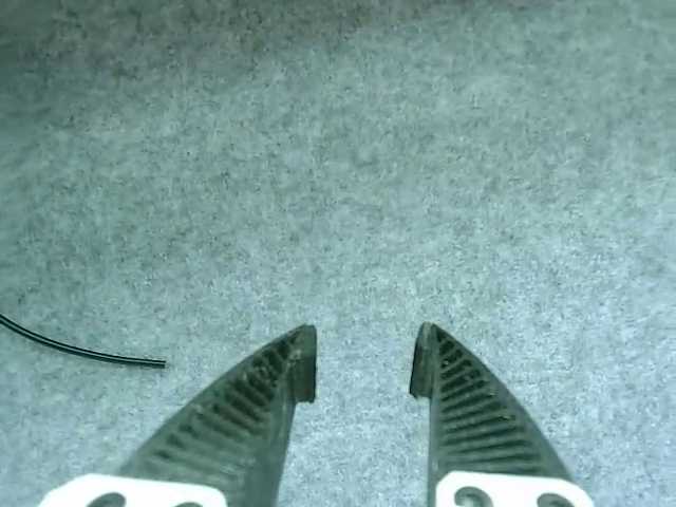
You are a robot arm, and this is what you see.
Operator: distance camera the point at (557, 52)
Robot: About 26.3 cm
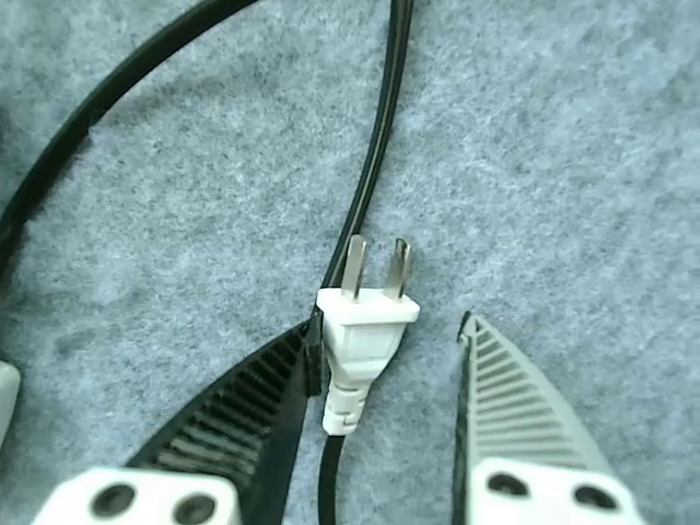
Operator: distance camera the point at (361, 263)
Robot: About 11.8 cm
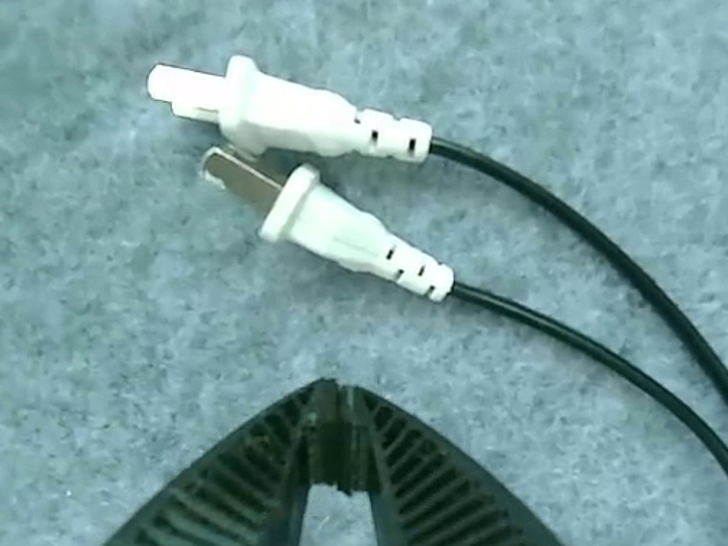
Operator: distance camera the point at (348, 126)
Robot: About 12.2 cm
